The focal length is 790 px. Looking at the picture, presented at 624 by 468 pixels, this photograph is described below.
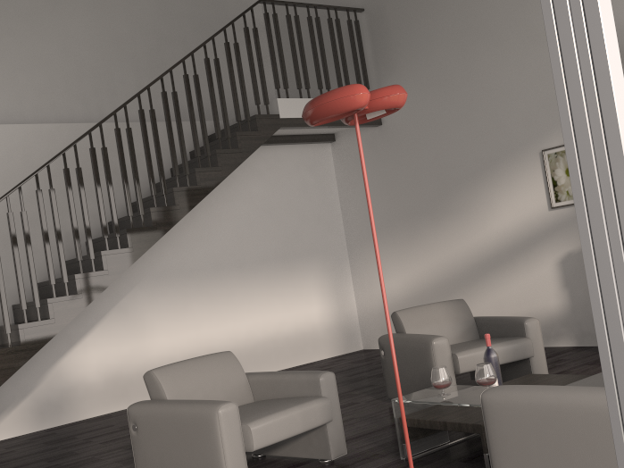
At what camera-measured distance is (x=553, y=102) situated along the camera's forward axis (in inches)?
300

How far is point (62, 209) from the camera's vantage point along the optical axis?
7947 mm

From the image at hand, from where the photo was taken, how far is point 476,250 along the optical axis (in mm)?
8530

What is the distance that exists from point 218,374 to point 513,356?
2.18m

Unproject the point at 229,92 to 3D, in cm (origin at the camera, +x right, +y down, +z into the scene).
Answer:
(-110, -189, 1060)

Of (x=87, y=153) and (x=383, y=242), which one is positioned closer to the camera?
(x=87, y=153)

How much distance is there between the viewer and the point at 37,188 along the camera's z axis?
6.84 m

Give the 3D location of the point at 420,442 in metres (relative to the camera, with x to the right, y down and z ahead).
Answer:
(0.62, 1.20, 4.56)

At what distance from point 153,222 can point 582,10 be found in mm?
5945

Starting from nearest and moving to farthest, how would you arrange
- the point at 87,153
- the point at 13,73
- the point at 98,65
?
1. the point at 87,153
2. the point at 13,73
3. the point at 98,65

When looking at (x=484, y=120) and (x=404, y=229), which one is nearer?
(x=484, y=120)

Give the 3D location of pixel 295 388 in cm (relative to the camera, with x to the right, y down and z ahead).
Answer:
(-10, 93, 474)

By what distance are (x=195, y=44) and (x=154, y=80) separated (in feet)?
9.48

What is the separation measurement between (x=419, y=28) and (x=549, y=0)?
7099 millimetres

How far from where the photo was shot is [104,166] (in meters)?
7.25

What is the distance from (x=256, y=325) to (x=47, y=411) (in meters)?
2.58

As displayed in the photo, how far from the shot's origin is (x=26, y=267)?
766 cm

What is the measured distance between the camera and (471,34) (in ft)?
27.2

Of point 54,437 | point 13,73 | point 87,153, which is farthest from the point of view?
point 13,73

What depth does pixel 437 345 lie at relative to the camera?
217 inches

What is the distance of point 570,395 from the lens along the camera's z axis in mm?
3031

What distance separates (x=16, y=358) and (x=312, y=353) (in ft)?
13.1
